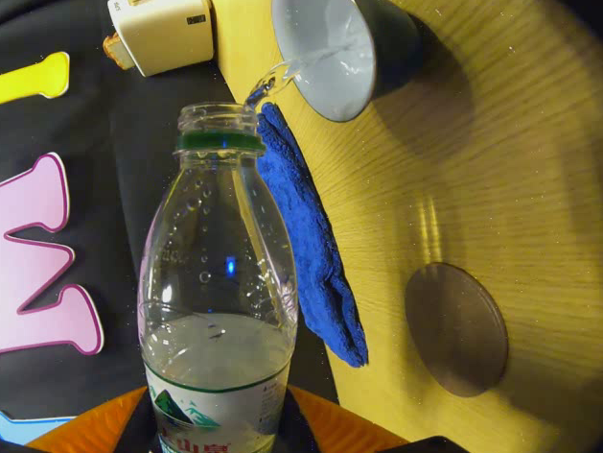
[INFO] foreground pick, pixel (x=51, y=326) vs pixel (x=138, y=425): Pixel (x=138, y=425)
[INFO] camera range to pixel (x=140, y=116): 416 millimeters
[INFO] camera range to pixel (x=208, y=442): 88 millimeters
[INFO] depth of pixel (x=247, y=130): 102 millimeters
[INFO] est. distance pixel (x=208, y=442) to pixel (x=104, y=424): 43 millimeters
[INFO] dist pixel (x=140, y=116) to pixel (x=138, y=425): 483 millimeters
